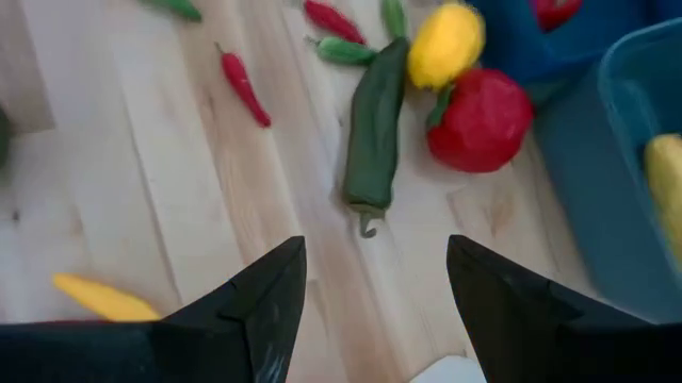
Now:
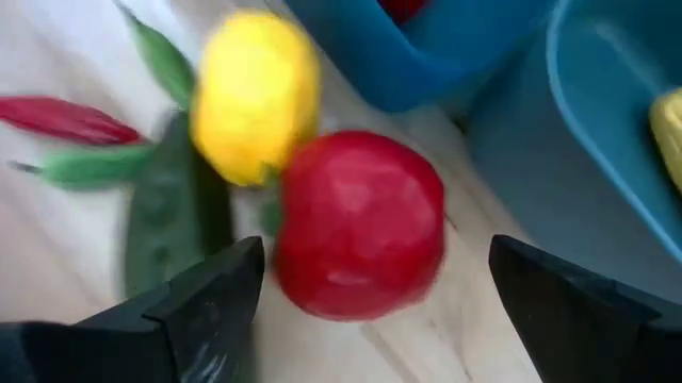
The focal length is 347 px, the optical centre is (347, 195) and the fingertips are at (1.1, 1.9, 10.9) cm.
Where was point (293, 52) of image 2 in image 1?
[477, 27]
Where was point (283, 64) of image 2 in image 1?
[472, 31]
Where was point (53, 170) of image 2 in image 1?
[325, 45]
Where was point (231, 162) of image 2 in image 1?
[427, 71]
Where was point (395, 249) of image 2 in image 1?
[499, 138]
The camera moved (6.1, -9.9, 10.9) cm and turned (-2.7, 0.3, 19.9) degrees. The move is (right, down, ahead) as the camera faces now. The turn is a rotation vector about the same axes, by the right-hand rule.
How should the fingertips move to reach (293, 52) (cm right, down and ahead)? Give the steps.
Same point in image 1: (477, 27)
Lens distortion: small
Without the rotation = (477, 27) rotated by (2.7, -0.3, -19.9) degrees = (409, -28)
Parallax in x = 409 - 293 = 116 px
Pixels from centre = 409 - 347 = 62 px
Depth = (focal length * move right - pixels from centre * move ahead) / parallax = (347 * 6.1 - 62 * 10.9) / 116 = (2116.7 - 675.8) / 116 = 1440.9 / 116 = 12.4 cm
Right of the camera = (x - centre x) * depth / focal length = (293 - 347) * 12.4 / 347 = -1.9 cm
Down from the camera = (y - centre y) * depth / focal length = (52 - 195) * 12.4 / 347 = -5.1 cm
From the fingertips = (right, down, depth) - fingertips = (-1.9, -5.1, 12.4) - (1.1, 1.9, 10.9) = (-3.0, -7.0, 1.5) cm
Is that point where the fingertips would close? no
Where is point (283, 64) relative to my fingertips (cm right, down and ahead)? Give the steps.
Same point in image 1: (472, 31)
Lens distortion: small
Without the rotation = (472, 31) rotated by (2.7, -0.3, -19.9) degrees = (406, -23)
Parallax in x = 406 - 283 = 123 px
Pixels from centre = 406 - 347 = 59 px
Depth = (focal length * move right - pixels from centre * move ahead) / parallax = (347 * 6.1 - 59 * 10.9) / 123 = (2116.7 - 643.1) / 123 = 1473.6 / 123 = 12.0 cm
Right of the camera = (x - centre x) * depth / focal length = (283 - 347) * 12.0 / 347 = -2.2 cm
Down from the camera = (y - centre y) * depth / focal length = (64 - 195) * 12.0 / 347 = -4.5 cm
From the fingertips = (right, down, depth) - fingertips = (-2.2, -4.5, 12.0) - (1.1, 1.9, 10.9) = (-3.3, -6.4, 1.1) cm
Is that point where the fingertips would close? no
